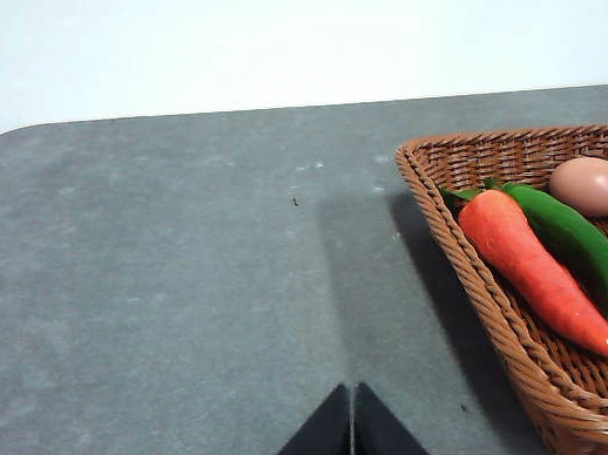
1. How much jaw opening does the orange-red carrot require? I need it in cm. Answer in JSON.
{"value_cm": 2.8}
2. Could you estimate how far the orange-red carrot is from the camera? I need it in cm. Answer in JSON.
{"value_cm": 33.8}
